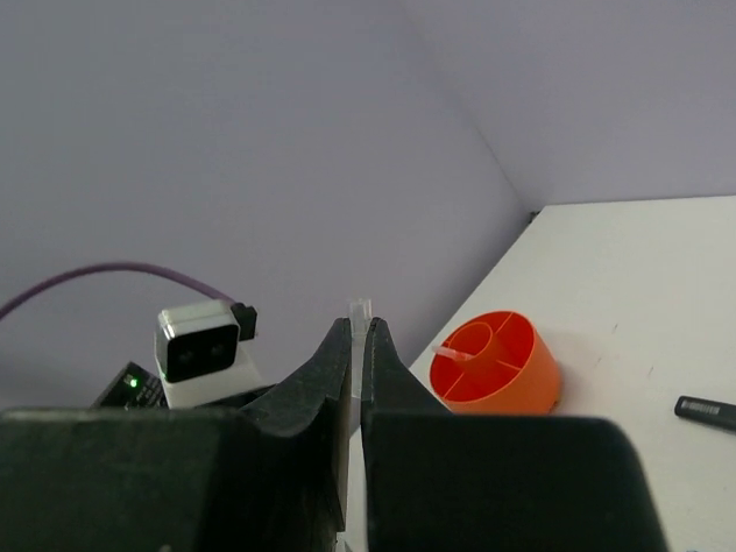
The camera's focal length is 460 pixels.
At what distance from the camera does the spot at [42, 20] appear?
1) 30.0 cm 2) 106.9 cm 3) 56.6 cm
3)
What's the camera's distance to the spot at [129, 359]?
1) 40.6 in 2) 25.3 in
2)
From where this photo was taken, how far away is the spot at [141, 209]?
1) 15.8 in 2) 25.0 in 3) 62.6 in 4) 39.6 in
2)
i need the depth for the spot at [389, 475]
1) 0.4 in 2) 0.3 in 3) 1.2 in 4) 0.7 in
3)
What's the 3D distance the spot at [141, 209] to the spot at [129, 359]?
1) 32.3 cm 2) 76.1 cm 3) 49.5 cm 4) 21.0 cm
4)
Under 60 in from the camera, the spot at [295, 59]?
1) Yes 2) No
1)
